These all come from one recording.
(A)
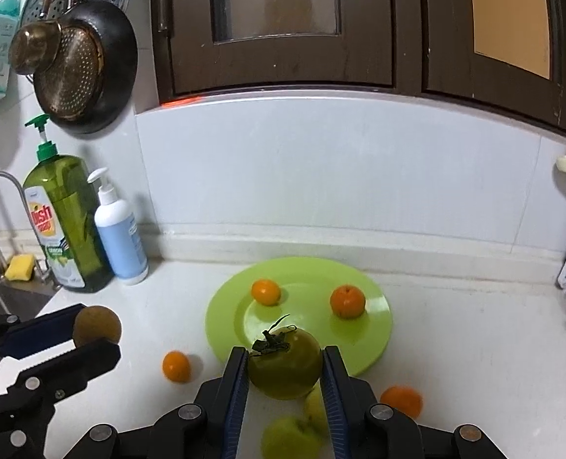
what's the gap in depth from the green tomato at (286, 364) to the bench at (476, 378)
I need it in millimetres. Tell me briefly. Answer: About 157 millimeters.
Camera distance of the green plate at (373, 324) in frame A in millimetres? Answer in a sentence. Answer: Its depth is about 321 millimeters.
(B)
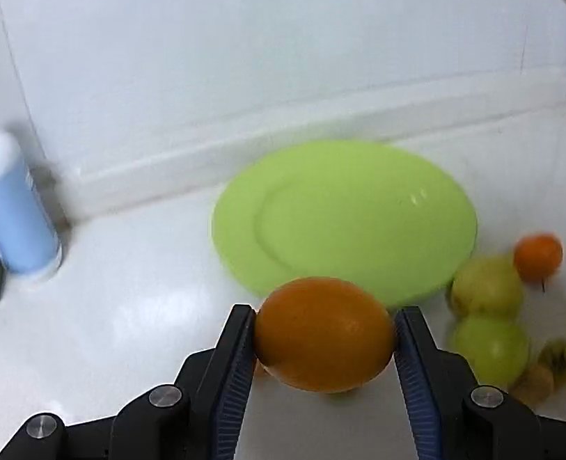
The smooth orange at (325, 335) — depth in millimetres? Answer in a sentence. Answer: It's 101 millimeters away.
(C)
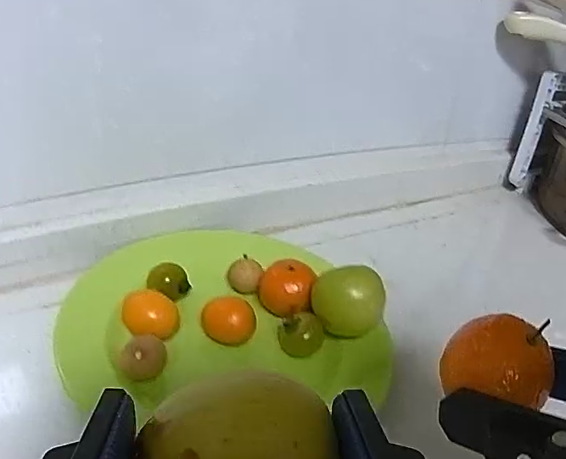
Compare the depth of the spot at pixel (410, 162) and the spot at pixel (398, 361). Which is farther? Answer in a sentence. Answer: The more distant is the spot at pixel (410, 162).
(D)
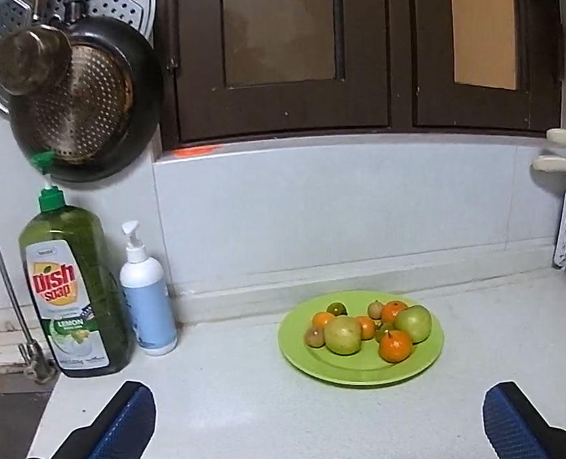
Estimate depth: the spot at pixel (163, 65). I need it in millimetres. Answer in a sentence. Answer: That's 546 millimeters.
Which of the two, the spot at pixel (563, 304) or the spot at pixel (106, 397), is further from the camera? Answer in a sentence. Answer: My answer is the spot at pixel (563, 304).
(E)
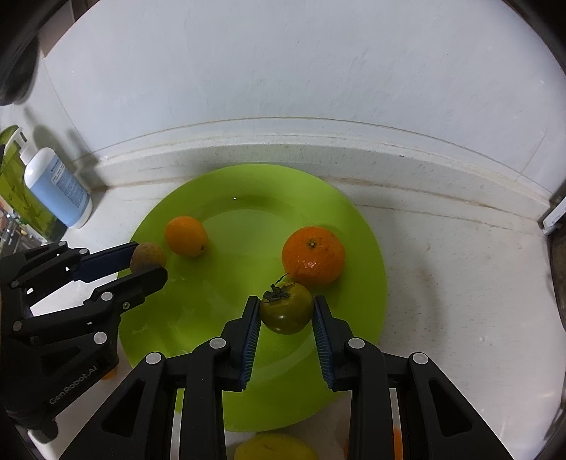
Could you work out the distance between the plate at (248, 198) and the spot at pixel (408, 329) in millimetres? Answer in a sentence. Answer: It comes to 176 millimeters.
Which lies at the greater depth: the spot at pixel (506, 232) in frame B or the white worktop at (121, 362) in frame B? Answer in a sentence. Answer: The spot at pixel (506, 232) in frame B is deeper.
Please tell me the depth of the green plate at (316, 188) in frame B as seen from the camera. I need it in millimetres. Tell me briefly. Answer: Maybe 399 millimeters.
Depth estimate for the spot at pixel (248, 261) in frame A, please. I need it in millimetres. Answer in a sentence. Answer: I'd estimate 466 millimeters.
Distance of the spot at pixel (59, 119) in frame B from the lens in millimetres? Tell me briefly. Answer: About 351 millimeters.
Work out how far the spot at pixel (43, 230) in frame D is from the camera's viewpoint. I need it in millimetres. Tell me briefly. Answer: 417 millimeters or so.
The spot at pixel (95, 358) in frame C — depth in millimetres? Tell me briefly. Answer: Maybe 295 millimeters.
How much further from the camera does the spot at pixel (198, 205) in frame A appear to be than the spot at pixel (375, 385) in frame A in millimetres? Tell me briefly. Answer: Looks like 186 millimeters.
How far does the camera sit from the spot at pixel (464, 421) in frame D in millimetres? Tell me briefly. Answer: Around 359 millimeters.
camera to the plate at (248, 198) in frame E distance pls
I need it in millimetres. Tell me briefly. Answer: Roughly 192 millimeters.
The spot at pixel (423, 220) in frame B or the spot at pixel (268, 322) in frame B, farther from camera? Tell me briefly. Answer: The spot at pixel (423, 220) in frame B, I'd say.
